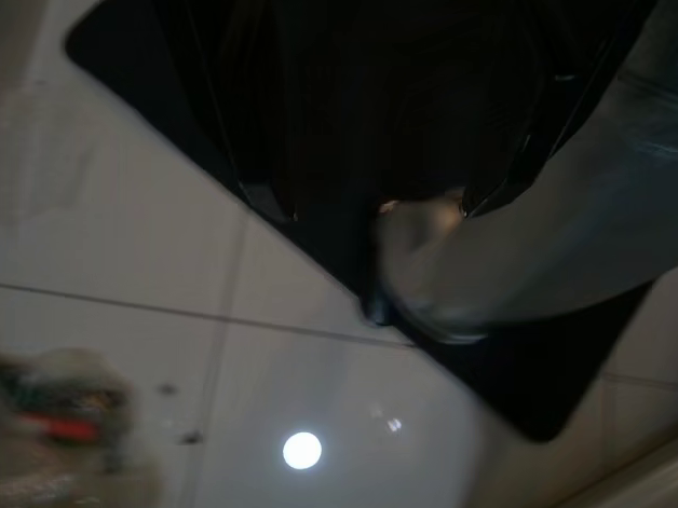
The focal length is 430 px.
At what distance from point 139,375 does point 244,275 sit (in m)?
0.20

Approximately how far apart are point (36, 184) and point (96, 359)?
279mm

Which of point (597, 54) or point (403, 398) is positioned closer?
point (597, 54)

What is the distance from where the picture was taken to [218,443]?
0.58 metres

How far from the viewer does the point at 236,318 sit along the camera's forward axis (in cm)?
62.3

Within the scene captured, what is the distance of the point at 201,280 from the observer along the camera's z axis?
63.4 centimetres

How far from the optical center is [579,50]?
0.07 metres

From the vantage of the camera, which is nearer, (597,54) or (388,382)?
(597,54)

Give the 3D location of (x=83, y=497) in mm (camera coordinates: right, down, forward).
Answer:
(-294, 281, 476)

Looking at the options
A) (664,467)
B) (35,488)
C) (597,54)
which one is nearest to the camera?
(597,54)

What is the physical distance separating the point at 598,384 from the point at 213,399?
1.930 feet

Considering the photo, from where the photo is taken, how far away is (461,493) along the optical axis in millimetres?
592

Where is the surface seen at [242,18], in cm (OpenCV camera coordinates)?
(-1.5, -3.8, 6.8)

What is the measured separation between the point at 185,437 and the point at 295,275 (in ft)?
0.89

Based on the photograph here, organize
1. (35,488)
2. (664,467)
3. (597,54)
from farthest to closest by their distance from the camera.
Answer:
(664,467) > (35,488) > (597,54)

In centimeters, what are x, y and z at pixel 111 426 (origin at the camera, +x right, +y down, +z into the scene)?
(-30.3, 23.0, 55.4)

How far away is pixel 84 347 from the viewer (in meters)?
0.59

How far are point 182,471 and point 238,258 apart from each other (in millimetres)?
306

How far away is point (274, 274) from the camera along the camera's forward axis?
0.63 metres

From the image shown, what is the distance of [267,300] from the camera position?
621 mm

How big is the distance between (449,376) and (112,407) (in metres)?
0.47

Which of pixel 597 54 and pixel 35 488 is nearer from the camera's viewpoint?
pixel 597 54

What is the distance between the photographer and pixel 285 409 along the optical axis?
59.7cm
